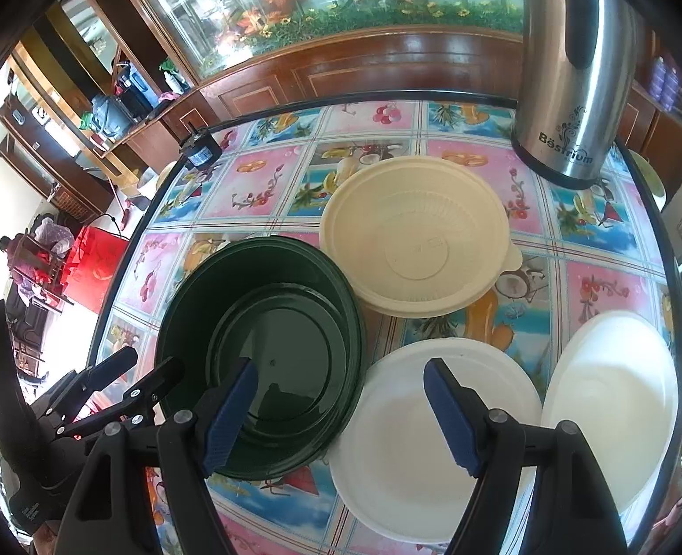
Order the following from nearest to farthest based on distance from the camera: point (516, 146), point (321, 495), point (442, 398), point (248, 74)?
1. point (442, 398)
2. point (321, 495)
3. point (516, 146)
4. point (248, 74)

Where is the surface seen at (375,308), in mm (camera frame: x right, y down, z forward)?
(22, 20, 169)

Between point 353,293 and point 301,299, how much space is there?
0.267ft

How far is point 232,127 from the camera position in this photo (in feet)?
1.45

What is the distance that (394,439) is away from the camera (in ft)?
0.53

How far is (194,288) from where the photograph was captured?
0.21m

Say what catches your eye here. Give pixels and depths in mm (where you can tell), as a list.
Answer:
- cream bowl (416, 238): 232 mm
- steel kettle (572, 79)
- white plate (401, 436): 162 mm

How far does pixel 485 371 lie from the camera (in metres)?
0.14

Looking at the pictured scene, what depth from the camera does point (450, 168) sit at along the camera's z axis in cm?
20.3

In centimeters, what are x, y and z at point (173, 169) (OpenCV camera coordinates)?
(-33.5, -21.9, 43.7)

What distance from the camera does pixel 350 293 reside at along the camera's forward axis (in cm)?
15.9

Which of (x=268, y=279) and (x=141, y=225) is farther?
(x=141, y=225)

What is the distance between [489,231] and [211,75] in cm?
134.8

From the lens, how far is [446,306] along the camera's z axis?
0.15 meters

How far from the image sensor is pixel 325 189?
0.950 ft

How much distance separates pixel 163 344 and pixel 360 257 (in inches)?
7.31

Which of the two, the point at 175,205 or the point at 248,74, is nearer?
the point at 175,205

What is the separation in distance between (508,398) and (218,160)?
19.45 inches
